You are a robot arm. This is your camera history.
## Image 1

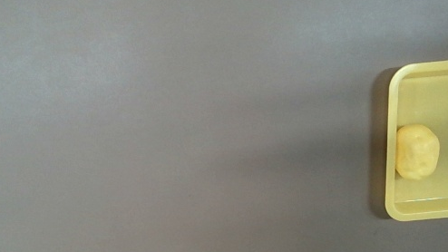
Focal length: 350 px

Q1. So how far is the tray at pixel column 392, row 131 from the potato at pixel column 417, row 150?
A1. 0.047 meters

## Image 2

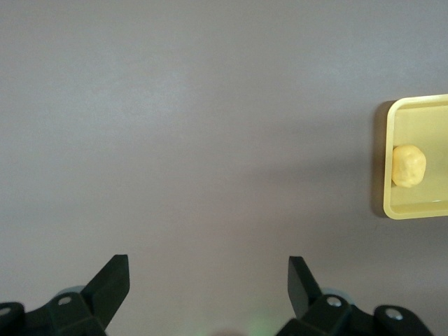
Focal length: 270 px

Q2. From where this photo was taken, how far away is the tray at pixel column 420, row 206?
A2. 0.597 meters

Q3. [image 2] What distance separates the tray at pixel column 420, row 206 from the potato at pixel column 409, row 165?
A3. 0.116 meters

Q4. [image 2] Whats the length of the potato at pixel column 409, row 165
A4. 0.088 meters

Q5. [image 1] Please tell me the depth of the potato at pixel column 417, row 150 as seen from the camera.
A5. 0.554 meters

